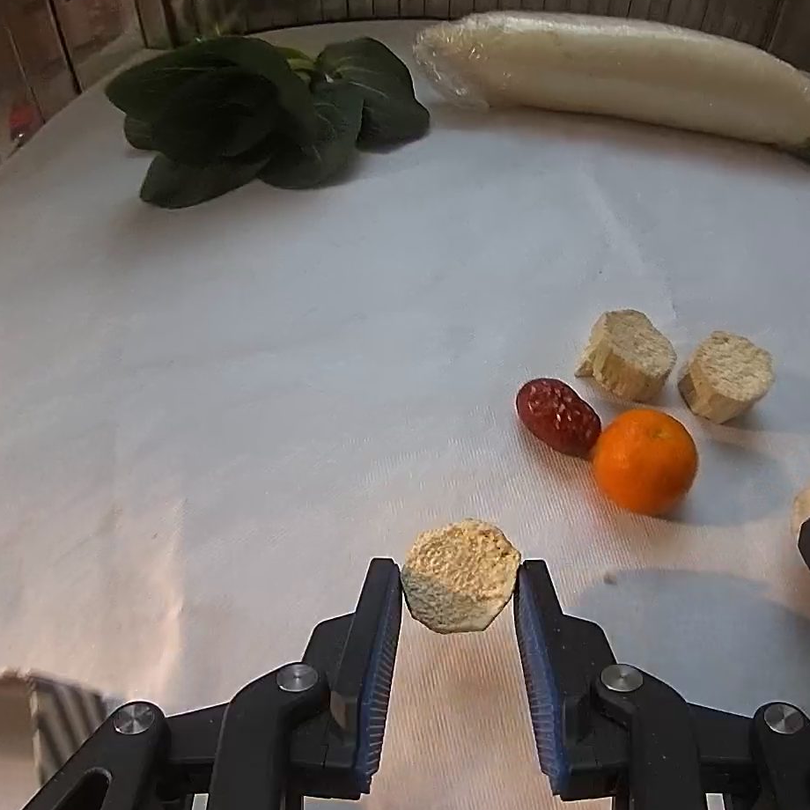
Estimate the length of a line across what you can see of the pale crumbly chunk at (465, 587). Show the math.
Actual span ~ 2.5 cm
Edges: (450, 525), (476, 631)
Apparent span = sqrt((476 - 450)**2 + (631 - 525)**2) = 109 px
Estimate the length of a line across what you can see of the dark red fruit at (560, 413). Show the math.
Actual span ~ 1.9 cm
Edges: (539, 438), (578, 394)
Apparent span = sqrt((578 - 539)**2 + (438 - 394)**2) = 59 px
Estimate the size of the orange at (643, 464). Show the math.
Actual span ~ 3.1 cm
Edges: (622, 507), (668, 415)
Apparent span = sqrt((668 - 622)**2 + (507 - 415)**2) = 103 px
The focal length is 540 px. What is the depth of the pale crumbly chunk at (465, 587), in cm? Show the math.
Depth = focal length * actual span / apparent span = 540 * 2.5 / 109 = 12.4 cm
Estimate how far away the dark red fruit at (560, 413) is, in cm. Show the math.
Depth = focal length * actual span / apparent span = 540 * 1.9 / 59 = 17.4 cm
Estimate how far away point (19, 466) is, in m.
0.162
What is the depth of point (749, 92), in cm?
24.9
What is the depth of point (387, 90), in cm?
25.0
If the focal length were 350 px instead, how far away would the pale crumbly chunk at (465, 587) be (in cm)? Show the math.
Depth = focal length * actual span / apparent span = 350 * 2.5 / 109 = 8.0 cm
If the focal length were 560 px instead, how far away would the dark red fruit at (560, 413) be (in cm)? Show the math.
Depth = focal length * actual span / apparent span = 560 * 1.9 / 59 = 18.0 cm
